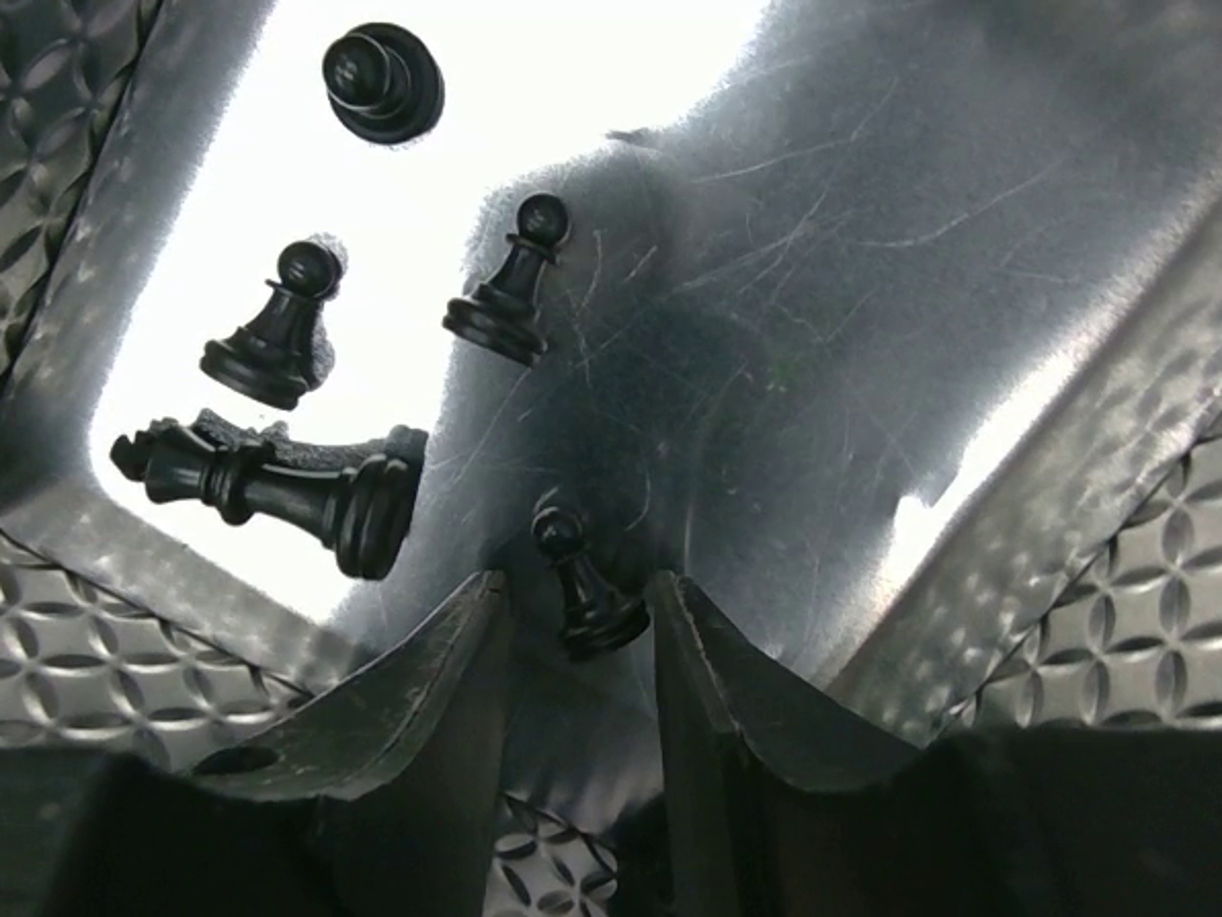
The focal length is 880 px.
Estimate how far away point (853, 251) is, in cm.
13.4
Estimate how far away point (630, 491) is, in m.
0.147
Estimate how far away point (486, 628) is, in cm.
12.0
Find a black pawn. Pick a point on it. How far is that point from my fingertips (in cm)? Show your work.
Where the fingertips would meet: at (546, 594), depth ≈ 14.9 cm
Black pawn: at (599, 618), depth ≈ 14.3 cm
Forward = object depth − fingertip depth = 14.3 − 14.9 = -0.6 cm
Right of the fingertips ≈ 0.9 cm
Down from the fingertips ≈ 0.3 cm
Total distance = √(forward² + right² + down²) = √((-0.6)² + 0.9² + 0.3²) = 1.1 cm
